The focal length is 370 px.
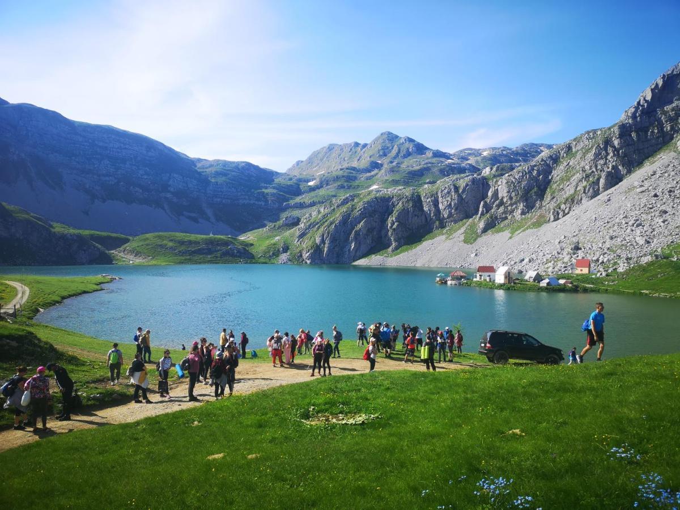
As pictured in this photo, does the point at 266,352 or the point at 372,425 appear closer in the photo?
the point at 372,425

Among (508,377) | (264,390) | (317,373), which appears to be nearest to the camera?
(508,377)

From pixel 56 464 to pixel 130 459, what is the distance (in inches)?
90.2

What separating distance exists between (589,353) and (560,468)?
48.8 m

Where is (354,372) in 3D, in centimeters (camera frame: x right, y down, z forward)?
(111, 905, 2825)

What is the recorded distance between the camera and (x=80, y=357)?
97.4 ft

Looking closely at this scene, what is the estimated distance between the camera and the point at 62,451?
12719mm

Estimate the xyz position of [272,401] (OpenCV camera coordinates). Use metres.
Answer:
(-3.07, 6.70, 16.78)

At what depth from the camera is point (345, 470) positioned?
33.0 feet

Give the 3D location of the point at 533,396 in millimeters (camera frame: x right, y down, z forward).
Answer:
(7047, 5169, 13359)

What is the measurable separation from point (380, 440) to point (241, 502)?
4.68m

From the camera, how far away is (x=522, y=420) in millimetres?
11539

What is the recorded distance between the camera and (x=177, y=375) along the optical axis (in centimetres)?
2800

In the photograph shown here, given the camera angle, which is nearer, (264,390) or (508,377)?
(508,377)

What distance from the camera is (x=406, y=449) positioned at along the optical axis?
10828 millimetres

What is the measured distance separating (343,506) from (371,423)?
5.31 m

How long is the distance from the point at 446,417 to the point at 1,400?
820 inches

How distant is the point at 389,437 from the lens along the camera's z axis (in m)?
11.9

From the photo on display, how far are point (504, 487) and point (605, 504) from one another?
1.84 m

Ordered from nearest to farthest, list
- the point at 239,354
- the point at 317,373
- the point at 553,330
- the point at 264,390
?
the point at 264,390
the point at 317,373
the point at 239,354
the point at 553,330

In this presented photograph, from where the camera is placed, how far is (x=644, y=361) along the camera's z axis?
15547 mm

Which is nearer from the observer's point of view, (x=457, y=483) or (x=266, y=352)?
(x=457, y=483)

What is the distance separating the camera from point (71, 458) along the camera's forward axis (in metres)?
12.1
